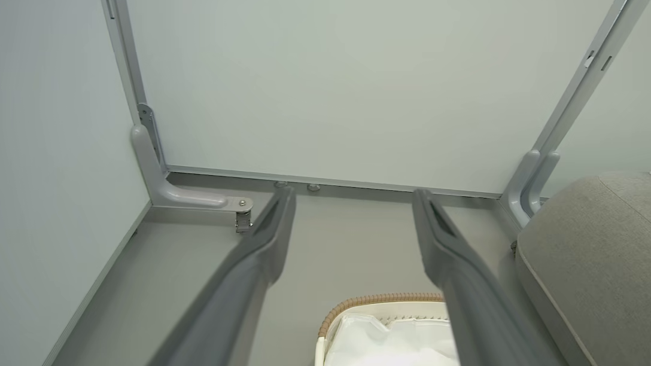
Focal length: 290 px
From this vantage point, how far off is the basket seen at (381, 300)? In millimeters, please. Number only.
443
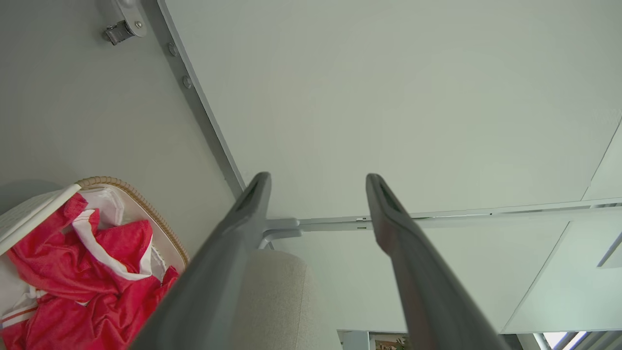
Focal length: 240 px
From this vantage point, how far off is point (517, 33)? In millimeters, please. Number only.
507
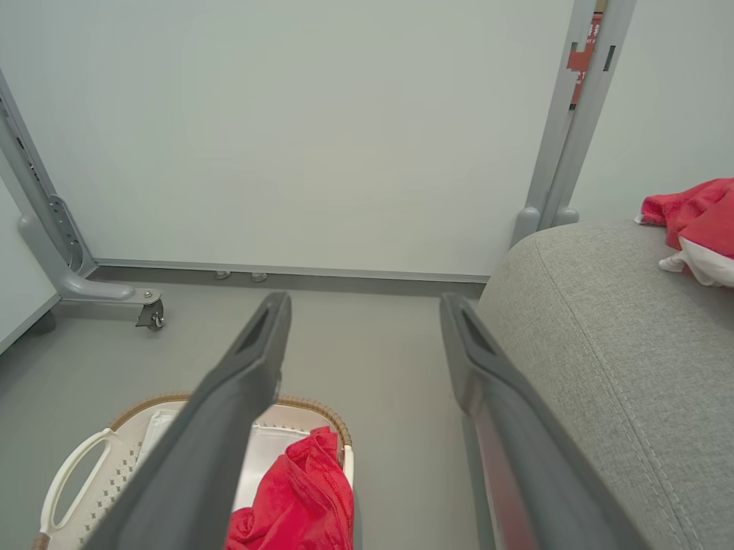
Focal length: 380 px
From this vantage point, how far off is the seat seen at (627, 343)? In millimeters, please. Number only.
277
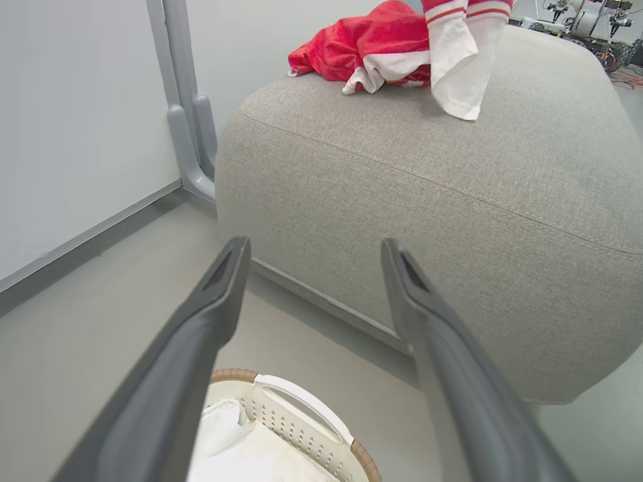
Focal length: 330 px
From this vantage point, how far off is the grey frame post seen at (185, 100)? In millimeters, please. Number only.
667
